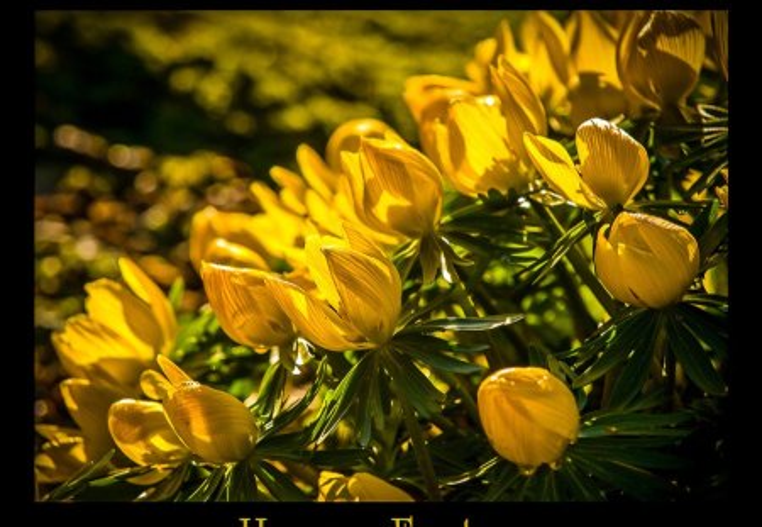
measured depth of the green stem near (579, 263) (inches): 16.2
the yellow flower bud near (344, 294) distance to camera (inches): 14.7
Euclidean the yellow flower bud near (344, 294)–the green stem near (579, 263) (inches): 2.6
estimated 3D distance, the green leaf near (463, 324) to pixel (610, 449) (inches): 1.7
measured depth of the green leaf near (463, 324) (inches): 14.9
pixel (215, 416) z distance from camera (inches): 14.7
